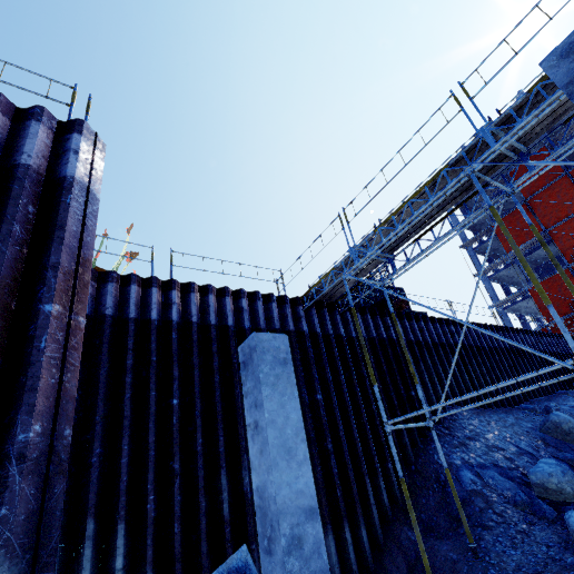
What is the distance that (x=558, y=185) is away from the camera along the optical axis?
33592mm

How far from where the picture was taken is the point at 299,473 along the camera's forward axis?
472 cm

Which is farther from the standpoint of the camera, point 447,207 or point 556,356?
point 556,356

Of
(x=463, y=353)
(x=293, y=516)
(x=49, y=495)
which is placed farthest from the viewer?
(x=463, y=353)

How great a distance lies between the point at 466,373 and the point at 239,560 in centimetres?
1433

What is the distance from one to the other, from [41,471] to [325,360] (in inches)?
327

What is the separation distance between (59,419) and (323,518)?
7.04m

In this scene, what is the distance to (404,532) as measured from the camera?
879cm

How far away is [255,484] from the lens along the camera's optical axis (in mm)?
4869

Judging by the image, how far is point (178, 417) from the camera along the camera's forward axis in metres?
7.83

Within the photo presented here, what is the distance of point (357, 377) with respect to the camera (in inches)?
446

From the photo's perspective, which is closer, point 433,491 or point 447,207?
point 447,207

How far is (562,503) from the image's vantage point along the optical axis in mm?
8469

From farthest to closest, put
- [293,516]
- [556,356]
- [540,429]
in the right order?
[556,356] → [540,429] → [293,516]

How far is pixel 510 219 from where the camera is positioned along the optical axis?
37.0 meters

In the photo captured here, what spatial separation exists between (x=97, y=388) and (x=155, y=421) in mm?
1352

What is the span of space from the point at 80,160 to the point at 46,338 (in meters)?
2.75

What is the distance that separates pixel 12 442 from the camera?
125 inches

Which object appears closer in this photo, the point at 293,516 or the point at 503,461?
the point at 293,516

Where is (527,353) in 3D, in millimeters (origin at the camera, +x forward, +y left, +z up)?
(18065, -12335, -3396)

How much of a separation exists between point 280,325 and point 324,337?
5.25 feet

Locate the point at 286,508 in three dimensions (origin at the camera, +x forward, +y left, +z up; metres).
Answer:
(4.40, 0.00, -2.76)

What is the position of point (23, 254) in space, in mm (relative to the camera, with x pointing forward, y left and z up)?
(4159, 3046, 378)
